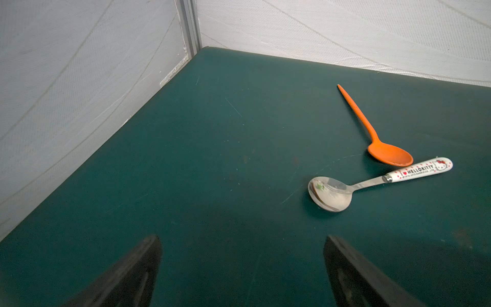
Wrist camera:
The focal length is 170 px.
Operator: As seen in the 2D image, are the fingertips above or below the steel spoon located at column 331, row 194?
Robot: below
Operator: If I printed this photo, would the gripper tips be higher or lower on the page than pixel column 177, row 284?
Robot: higher
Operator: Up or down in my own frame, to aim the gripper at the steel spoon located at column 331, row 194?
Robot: down
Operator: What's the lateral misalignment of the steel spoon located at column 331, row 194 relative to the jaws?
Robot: right by 0.084 meters
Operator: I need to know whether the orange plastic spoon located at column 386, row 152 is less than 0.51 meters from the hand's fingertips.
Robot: yes
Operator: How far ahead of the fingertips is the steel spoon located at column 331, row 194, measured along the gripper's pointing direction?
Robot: around 0.066 meters
